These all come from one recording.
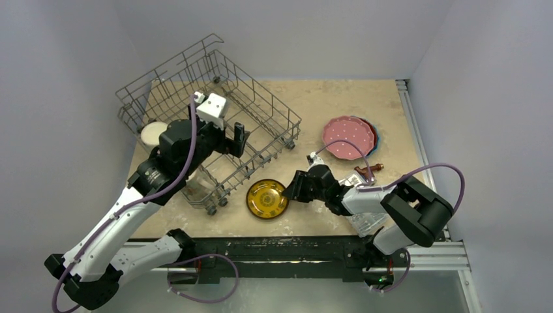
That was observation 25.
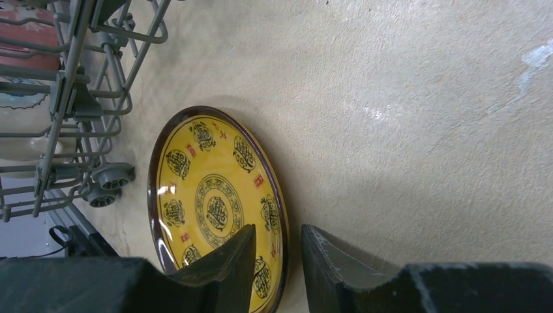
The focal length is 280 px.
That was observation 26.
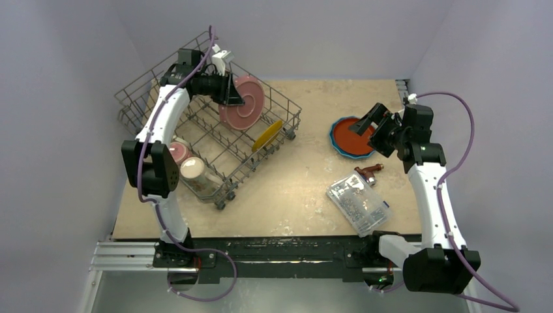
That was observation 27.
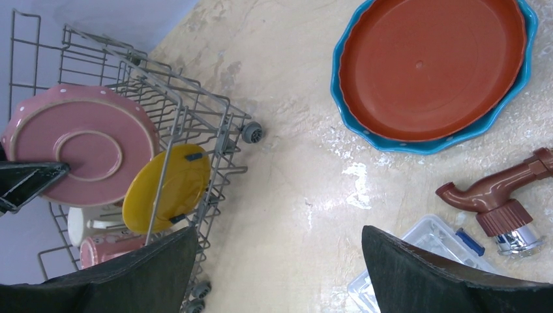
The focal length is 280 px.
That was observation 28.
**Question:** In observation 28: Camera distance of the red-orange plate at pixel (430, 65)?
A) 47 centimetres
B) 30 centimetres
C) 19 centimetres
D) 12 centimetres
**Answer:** B

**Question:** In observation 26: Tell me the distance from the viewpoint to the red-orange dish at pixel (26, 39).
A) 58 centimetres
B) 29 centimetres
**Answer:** B

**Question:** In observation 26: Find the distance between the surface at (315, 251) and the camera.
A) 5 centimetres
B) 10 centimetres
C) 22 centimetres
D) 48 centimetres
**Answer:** B

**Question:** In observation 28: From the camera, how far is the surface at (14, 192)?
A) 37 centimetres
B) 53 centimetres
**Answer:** A

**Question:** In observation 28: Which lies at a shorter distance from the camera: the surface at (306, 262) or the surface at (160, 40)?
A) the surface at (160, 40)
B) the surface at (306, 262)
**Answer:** B

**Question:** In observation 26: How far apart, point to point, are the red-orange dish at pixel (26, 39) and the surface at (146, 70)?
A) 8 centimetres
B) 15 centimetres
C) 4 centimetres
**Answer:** B

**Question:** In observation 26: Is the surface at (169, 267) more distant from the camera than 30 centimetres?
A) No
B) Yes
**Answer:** A

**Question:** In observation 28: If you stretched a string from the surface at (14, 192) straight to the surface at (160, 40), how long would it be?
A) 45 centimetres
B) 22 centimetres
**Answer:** A

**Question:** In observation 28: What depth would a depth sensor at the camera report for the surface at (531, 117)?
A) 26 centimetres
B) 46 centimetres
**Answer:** A

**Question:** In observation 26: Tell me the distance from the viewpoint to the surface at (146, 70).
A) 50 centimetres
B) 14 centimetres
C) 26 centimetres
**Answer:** C

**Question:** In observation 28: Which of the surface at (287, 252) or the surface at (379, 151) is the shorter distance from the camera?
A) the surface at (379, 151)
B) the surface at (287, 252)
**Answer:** A

